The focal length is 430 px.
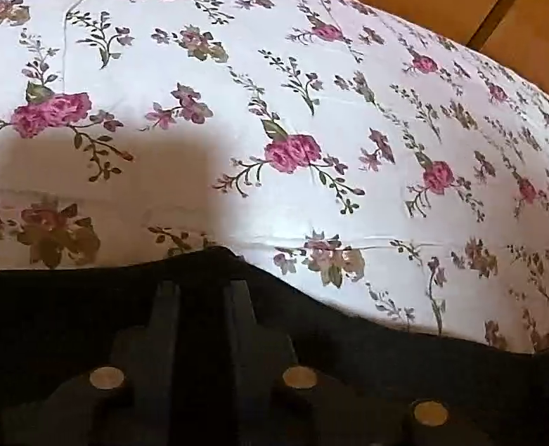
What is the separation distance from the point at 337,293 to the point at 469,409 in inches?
2.83

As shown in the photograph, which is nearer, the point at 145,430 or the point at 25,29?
the point at 145,430

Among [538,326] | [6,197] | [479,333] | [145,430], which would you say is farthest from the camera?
[538,326]

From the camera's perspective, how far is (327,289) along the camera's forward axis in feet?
0.502

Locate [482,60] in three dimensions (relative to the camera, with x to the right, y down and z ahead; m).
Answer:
(0.220, -0.156, 0.385)

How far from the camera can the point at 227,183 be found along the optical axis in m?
0.155

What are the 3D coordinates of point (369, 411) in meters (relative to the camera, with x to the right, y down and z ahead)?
(0.019, 0.035, 0.075)

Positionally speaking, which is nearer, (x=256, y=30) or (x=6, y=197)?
(x=6, y=197)

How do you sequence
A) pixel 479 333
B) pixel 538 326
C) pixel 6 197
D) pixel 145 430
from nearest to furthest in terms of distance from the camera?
1. pixel 145 430
2. pixel 6 197
3. pixel 479 333
4. pixel 538 326

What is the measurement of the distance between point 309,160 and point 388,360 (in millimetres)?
89

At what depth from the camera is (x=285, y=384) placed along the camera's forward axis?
0.253 ft

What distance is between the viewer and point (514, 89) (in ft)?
1.246

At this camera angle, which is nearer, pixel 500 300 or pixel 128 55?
pixel 128 55

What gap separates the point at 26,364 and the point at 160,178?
0.251 feet

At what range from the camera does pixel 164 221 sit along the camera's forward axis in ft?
0.443

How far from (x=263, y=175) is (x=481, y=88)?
0.265 m

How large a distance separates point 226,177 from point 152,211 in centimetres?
3.3

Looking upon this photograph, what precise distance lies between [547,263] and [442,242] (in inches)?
4.01

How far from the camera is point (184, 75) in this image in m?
0.175

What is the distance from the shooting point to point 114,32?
0.171 metres

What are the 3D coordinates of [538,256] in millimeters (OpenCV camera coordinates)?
(163, 24, 229)

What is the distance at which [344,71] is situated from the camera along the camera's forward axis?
0.236 metres

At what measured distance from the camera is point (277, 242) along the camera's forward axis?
15.2 cm
